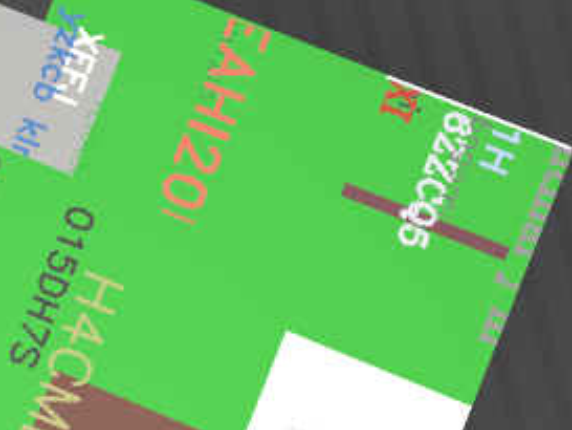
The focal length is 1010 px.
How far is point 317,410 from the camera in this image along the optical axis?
0.26m

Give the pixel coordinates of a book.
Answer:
[91,252]

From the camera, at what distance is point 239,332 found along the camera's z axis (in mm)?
251

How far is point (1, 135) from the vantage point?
0.24 meters

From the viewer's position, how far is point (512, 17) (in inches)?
11.50

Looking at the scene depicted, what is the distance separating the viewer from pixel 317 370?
254 millimetres
